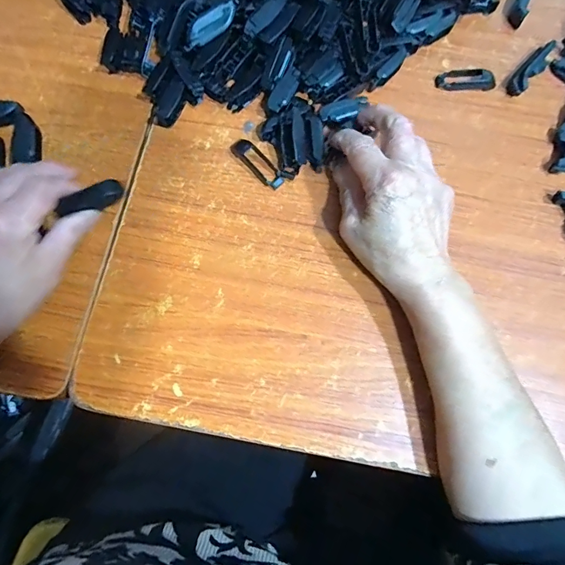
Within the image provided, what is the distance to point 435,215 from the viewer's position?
0.310m

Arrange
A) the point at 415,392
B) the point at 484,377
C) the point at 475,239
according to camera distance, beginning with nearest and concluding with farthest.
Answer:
1. the point at 484,377
2. the point at 415,392
3. the point at 475,239

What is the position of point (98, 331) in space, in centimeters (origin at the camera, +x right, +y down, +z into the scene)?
(-14.5, 3.8, 32.2)

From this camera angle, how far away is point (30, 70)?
389mm

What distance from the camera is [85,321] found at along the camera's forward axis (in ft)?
1.067

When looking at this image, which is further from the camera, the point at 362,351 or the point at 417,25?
the point at 417,25

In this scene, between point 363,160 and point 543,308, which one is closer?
point 363,160

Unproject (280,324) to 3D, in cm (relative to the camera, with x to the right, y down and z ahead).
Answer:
(-0.2, 3.4, 33.2)

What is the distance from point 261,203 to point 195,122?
0.337ft

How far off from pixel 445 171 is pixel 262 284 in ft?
0.650

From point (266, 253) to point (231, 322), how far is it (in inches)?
2.55

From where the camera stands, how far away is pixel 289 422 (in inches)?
12.28

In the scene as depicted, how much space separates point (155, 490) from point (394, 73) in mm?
462

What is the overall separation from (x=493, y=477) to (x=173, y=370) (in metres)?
0.233

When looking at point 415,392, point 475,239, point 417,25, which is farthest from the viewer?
point 417,25

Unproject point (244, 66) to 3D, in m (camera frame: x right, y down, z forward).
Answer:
(-0.035, -0.199, 0.374)

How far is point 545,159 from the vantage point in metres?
0.387

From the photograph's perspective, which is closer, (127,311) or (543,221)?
(127,311)

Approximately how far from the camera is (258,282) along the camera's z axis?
0.341m

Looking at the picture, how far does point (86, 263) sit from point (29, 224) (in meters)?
0.063

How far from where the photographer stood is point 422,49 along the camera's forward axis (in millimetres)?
415

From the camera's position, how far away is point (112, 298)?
1.080 feet

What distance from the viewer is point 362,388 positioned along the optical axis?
32.2 cm
